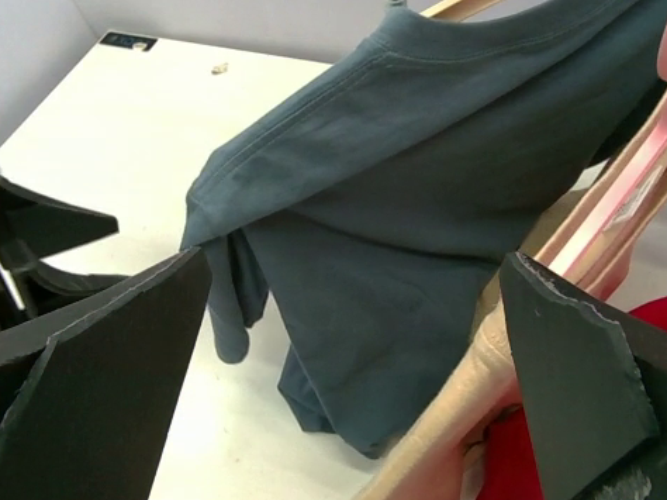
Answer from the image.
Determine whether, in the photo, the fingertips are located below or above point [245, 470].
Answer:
Above
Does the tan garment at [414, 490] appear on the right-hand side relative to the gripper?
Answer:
Yes
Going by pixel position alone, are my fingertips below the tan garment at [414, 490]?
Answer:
No
